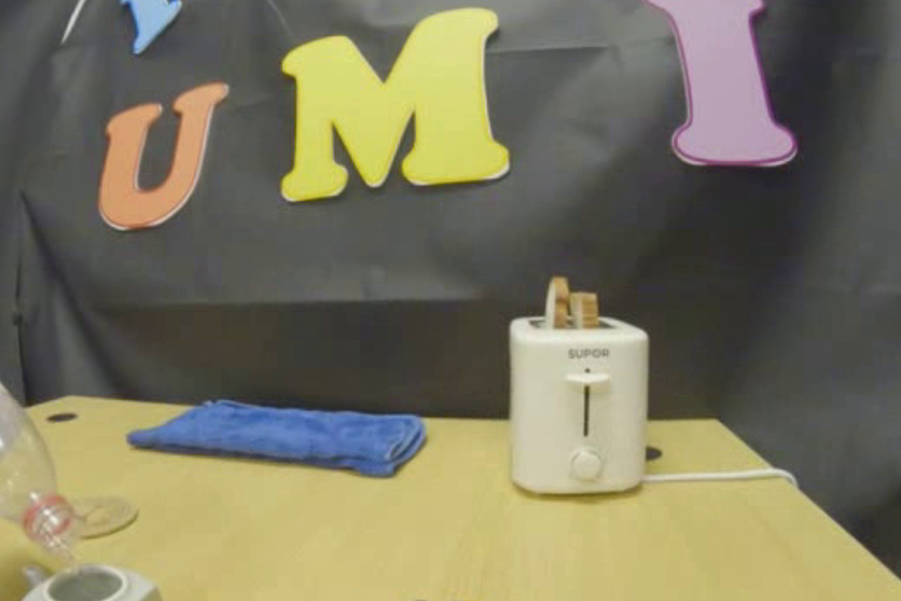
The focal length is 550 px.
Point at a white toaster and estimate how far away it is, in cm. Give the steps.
Location: (577, 364)
Opposite edges: (510, 405), (647, 405)
Size in pixels = 647 - 510 = 137 px
Physical size ≈ 11.6 cm
Distance = focal length × physical size / size in pixels = 550 × 11.6 / 137 = 46.6 cm
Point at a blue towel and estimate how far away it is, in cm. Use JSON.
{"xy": [324, 437], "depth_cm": 59.8}
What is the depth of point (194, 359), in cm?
82.1
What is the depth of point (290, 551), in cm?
37.2
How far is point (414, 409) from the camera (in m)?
0.742
